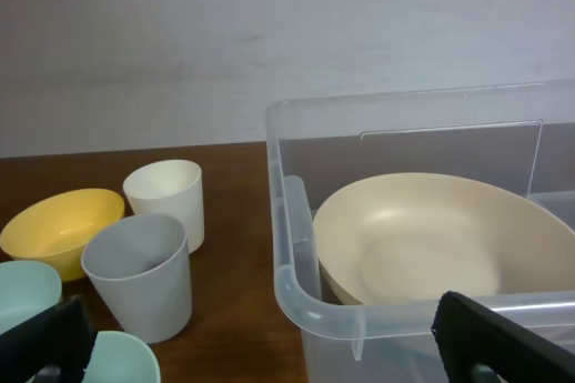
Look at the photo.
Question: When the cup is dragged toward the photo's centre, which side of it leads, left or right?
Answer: Right

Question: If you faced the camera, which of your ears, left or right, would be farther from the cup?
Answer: Left

